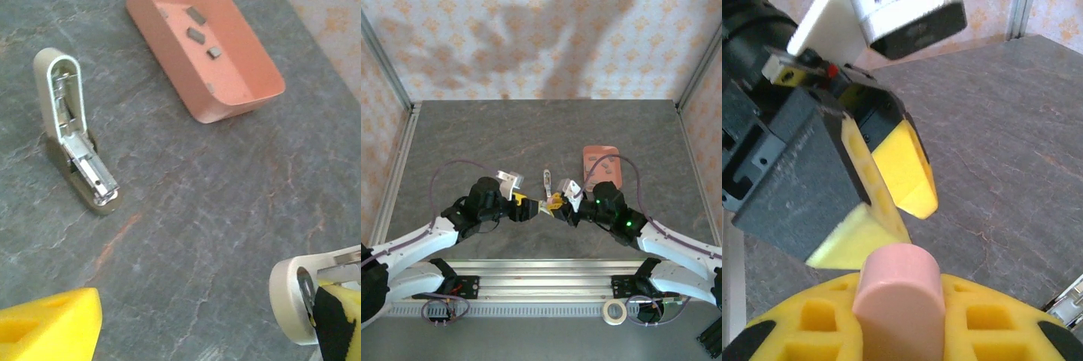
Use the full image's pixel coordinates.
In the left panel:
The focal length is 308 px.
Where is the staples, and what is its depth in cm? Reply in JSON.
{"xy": [197, 33], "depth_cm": 37.6}
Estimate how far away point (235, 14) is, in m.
0.376
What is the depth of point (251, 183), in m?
0.330
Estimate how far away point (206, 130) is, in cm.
32.5
